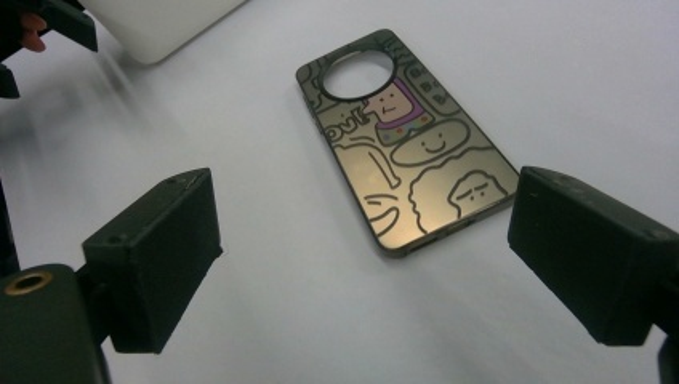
Hey, which is nearer the camera, the point at (502, 186) or the point at (28, 181)?
Answer: The point at (502, 186)
How much deeper does the point at (454, 37) sit in the image than the point at (562, 55)?
Answer: 0.035 metres
Is the point at (36, 109) further back in the scene than the point at (577, 269)? Reply YES or NO.
Answer: YES
Find the distance between the point at (88, 191) and the camera.
Answer: 0.264 metres
I want to know how far the point at (454, 37) is from the point at (577, 269).
Answer: 0.212 metres
Work out how far the point at (562, 55) is from the point at (88, 191).
Answer: 0.343 metres
Please compute the straight-line distance between the point at (36, 109) and the point at (502, 186).
Answer: 0.436 metres
